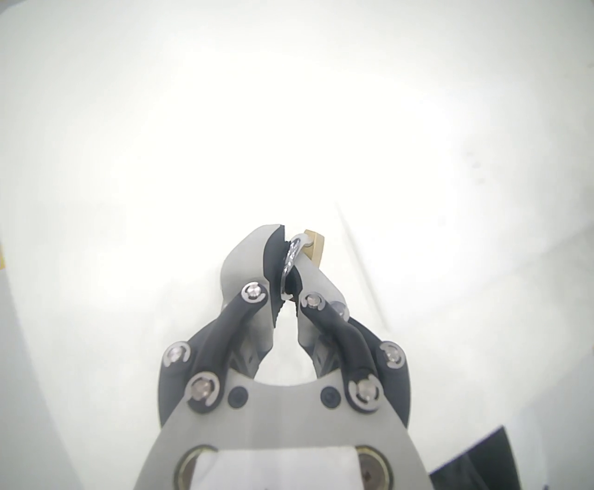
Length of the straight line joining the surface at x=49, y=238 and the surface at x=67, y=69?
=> roughly 17 centimetres
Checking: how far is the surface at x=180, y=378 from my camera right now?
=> roughly 6 centimetres
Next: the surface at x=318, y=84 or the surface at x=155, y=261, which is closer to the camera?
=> the surface at x=155, y=261
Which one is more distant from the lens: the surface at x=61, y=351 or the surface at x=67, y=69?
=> the surface at x=67, y=69
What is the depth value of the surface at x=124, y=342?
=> roughly 17 centimetres
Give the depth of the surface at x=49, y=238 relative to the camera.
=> roughly 17 centimetres
